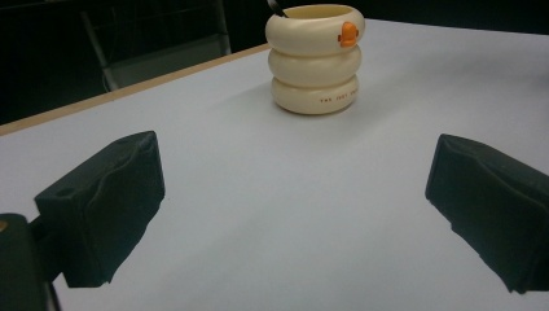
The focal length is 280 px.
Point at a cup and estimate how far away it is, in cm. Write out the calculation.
Pixel: (315, 55)
Edge pixels: (268, 58), (360, 58)
Size in the image = 360 − 268 = 92 px
Real size ≈ 9.6 cm
Distance = focal length × real size / size in the image = 280 × 9.6 / 92 = 29.2 cm
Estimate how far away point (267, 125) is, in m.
0.306
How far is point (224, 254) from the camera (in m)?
0.177
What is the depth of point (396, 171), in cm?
22.8
